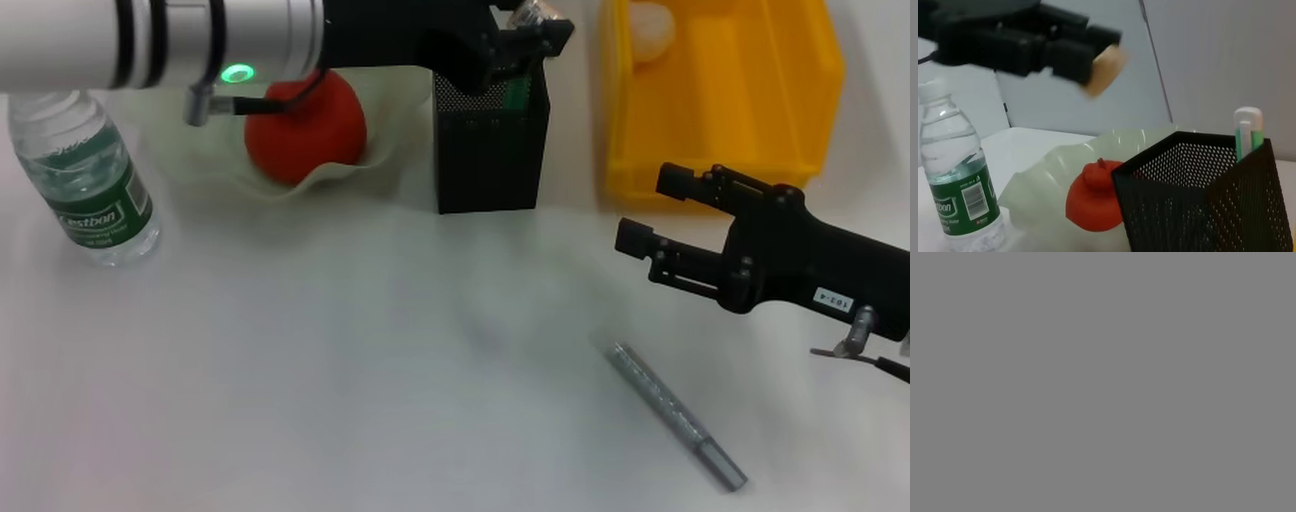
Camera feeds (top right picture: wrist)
### The green-and-white stick at <1246, 134>, length end to end (m)? Digits only.
0.027

### Let me know the depth of the green-and-white stick at <1246, 134>. [m] Digits only.
0.302

### What depth does the camera see the pen holder at <1201, 194> at (m)? Digits only.
0.267

